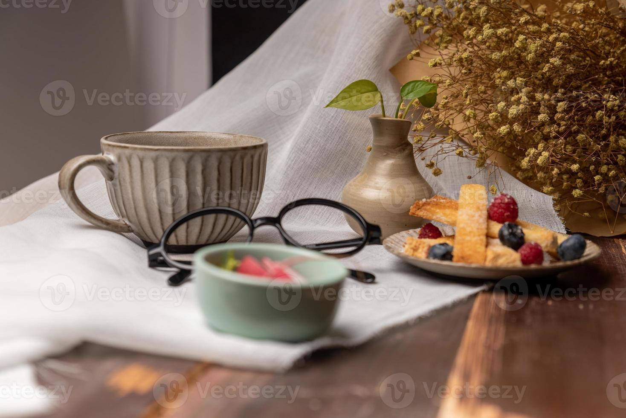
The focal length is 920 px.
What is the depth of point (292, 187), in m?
0.75
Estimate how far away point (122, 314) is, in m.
0.48
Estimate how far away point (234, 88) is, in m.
0.87
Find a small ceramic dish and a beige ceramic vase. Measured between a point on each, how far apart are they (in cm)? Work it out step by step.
Small ceramic dish: at (484, 270), depth ≈ 54.8 cm
Beige ceramic vase: at (388, 179), depth ≈ 65.7 cm
Offset across the image ≈ 7.5 cm
Depth offset = 65.7 − 54.8 = 10.9 cm
Total distance = √(offset across the image² + depth offset²) = √(7.5² + 10.9²) = 13.2 cm
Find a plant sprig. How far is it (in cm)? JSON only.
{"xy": [374, 97], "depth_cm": 65.8}
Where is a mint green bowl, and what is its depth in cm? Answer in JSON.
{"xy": [268, 294], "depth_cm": 45.8}
